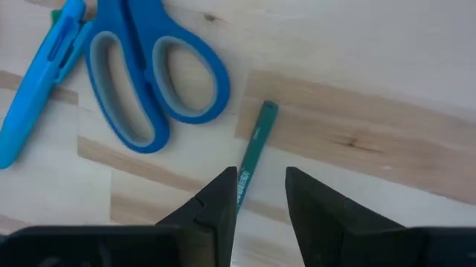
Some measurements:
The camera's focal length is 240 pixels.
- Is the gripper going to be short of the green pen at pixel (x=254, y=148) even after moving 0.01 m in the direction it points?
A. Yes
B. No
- A
